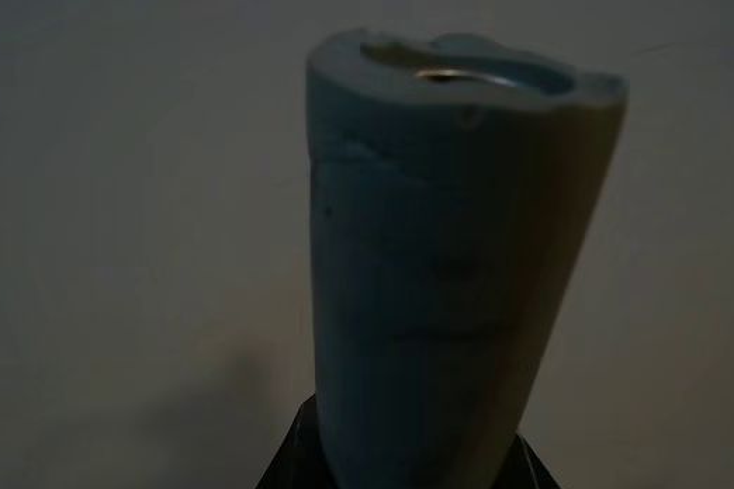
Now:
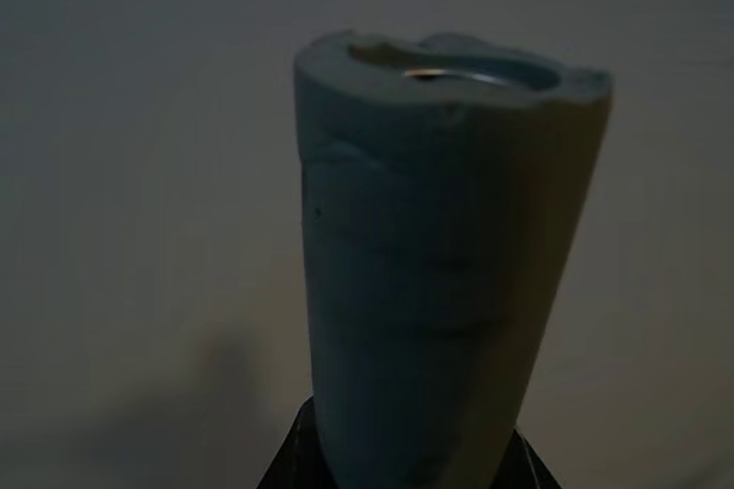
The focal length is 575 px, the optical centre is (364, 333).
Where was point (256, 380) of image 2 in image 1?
[215, 265]
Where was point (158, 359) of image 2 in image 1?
[110, 219]
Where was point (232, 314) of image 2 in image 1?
[194, 180]
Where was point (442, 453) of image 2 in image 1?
on the gripper
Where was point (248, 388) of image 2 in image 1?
[205, 273]
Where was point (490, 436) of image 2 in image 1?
on the gripper
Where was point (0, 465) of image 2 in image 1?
out of view
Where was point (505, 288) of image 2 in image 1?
on the gripper
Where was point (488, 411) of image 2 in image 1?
on the gripper
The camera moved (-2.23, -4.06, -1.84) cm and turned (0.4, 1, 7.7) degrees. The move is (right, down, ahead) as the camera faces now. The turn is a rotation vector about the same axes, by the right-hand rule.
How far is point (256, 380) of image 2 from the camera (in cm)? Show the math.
Same point in image 1: (215, 265)
Lens distortion: small
Corrected for the turn = (215, 265) rotated by (-0.4, -1, -7.7) degrees = (197, 290)
Parallax in y = 290 − 380 = -90 px
Pixels from centre = 290 − 333 = -43 px
Depth = (focal length × move down − pixels from centre × move ahead) ÷ parallax = (575 × (-4.06) − (-43) × (-1.84)) ÷ (-90) = (-2334.5 − 79.12) ÷ (-90) = -2413.62 ÷ (-90) = 26.8 cm
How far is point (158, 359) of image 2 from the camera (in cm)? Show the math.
Same point in image 1: (110, 219)
Lens distortion: small
Corrected for the turn = (110, 219) rotated by (-0.4, -1, -7.7) degrees = (85, 258)
Parallax in y = 258 − 359 = -101 px
Pixels from centre = 258 − 333 = -75 px
Depth = (focal length × move down − pixels from centre × move ahead) ÷ parallax = (575 × (-4.06) − (-75) × (-1.84)) ÷ (-101) = (-2334.5 − 138) ÷ (-101) = -2472.5 ÷ (-101) = 24.5 cm
